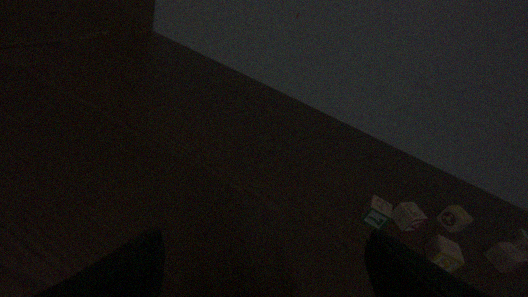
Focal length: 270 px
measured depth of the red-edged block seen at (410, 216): 14.3 inches
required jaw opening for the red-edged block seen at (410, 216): 1.6 inches
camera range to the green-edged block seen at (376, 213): 13.9 inches
